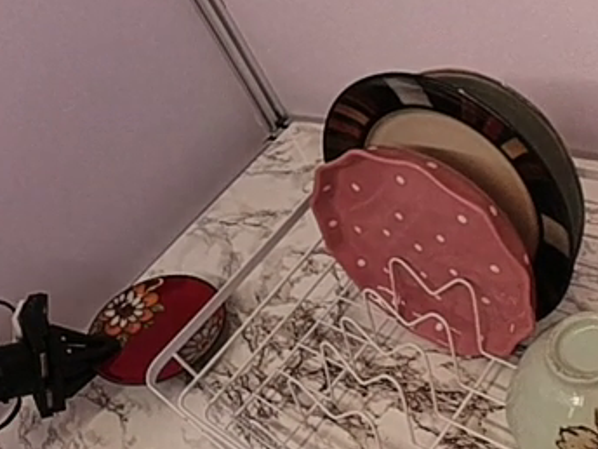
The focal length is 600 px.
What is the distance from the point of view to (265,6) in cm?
78.2

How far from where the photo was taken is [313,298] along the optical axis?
603 mm

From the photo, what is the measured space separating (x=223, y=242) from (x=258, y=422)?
281 mm

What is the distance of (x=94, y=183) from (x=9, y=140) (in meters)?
0.136

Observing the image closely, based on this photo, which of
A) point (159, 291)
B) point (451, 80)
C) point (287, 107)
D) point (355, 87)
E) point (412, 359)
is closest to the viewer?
point (451, 80)

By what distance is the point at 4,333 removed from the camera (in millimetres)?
724

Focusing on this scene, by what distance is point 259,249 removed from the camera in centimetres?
70.4

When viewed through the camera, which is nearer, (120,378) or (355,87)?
(355,87)

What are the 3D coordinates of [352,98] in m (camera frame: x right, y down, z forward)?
(0.039, -0.091, 0.426)

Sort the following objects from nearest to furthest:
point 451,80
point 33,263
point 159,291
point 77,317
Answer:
point 451,80 → point 159,291 → point 33,263 → point 77,317

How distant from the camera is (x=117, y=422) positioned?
0.588 metres

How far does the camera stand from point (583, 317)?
35.3 centimetres

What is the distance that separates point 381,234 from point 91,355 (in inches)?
12.88

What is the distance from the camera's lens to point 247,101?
3.059ft

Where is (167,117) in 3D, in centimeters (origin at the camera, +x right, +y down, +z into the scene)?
(-18.8, -15.4, 84.0)

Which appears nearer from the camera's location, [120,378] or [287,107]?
[120,378]

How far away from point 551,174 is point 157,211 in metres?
0.629

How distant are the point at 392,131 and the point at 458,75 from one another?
0.247ft

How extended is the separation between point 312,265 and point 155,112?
0.350 metres

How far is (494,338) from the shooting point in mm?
427

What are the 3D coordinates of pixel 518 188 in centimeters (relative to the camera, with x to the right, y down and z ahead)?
(14.5, -2.3, 37.6)

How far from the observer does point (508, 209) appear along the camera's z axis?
396 mm

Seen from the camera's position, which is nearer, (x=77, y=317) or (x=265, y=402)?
(x=265, y=402)
